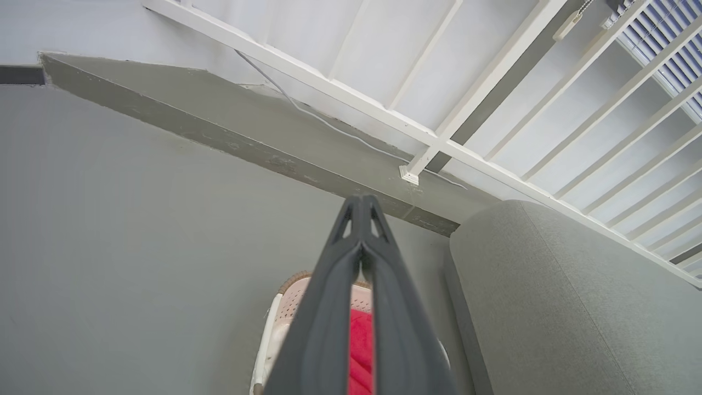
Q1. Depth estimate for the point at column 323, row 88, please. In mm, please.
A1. 742

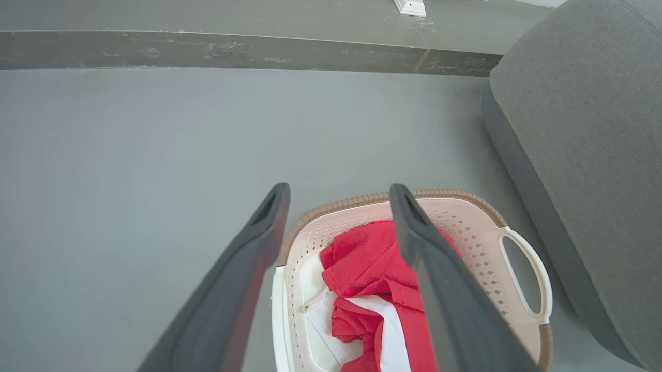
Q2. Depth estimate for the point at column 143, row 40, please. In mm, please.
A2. 425

